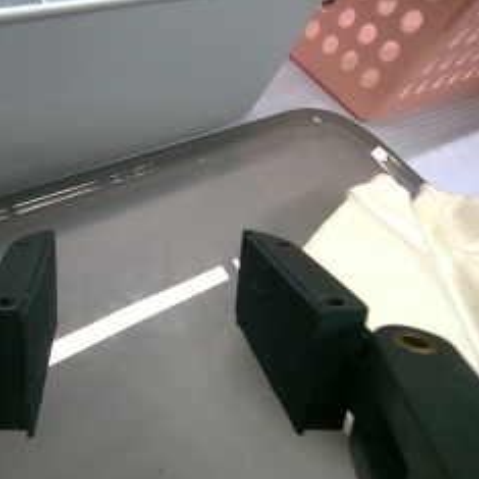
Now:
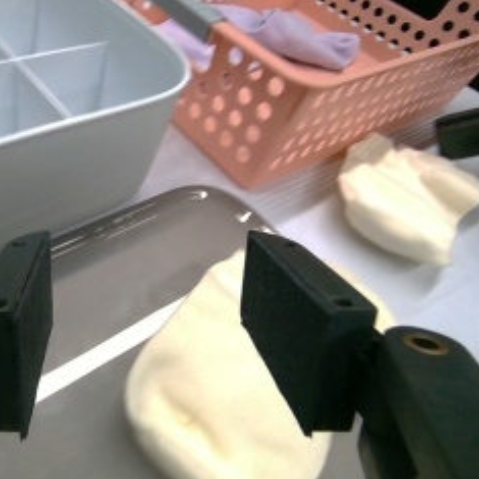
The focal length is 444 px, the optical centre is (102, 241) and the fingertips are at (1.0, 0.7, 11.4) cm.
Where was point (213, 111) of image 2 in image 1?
[338, 27]
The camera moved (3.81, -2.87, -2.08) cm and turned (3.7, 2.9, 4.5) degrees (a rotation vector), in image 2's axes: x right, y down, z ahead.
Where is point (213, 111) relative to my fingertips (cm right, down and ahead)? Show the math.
Match in image 1: (338, 27)
Lens distortion: small
Corrected for the turn = (338, 27) rotated by (-3.7, -2.9, -4.5) degrees = (288, 50)
Disparity in x = 288 - 213 = 75 px
Pixels from centre = 288 - 102 = 186 px
Depth = (focal length * move right - pixels from centre * move ahead) / disparity = (444 * 3.81 - 186 * (-2.08)) / 75 = (1691.64 - (-386.88)) / 75 = 2078.52 / 75 = 27.7 cm
Right of the camera = (x - centre x) * depth / focal length = (213 - 102) * 27.7 / 444 = 6.9 cm
Down from the camera = (y - centre y) * depth / focal length = (111 - 241) * 27.7 / 444 = -8.1 cm
From the fingertips = (right, down, depth) - fingertips = (6.9, -8.1, 27.7) - (1.0, 0.7, 11.4) = (5.9, -8.8, 16.3) cm
Between the fingers? no
